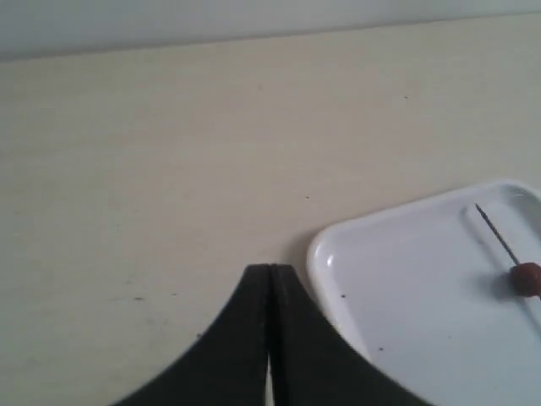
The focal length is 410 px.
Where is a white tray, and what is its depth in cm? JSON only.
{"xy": [408, 278], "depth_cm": 29.0}
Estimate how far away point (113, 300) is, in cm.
27.1
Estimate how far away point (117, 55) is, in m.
0.386
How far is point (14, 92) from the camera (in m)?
0.355
